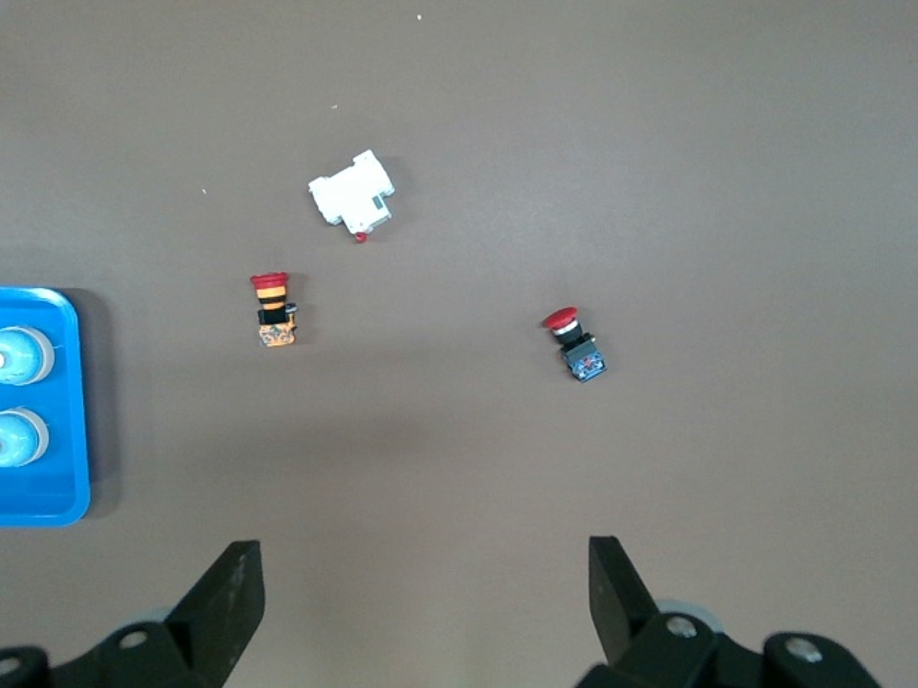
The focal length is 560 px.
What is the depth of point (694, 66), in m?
0.588
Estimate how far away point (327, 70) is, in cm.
58.2
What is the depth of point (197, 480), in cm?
63.6
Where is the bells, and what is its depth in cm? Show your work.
Pixel: (23, 356)
Edges: (27, 327), (27, 383)
Span in the image = 383 - 327 = 56 px
True span: about 6.0 cm
Distance from the camera = focal length * true span / span in the image = 560 * 6.0 / 56 = 60.0 cm
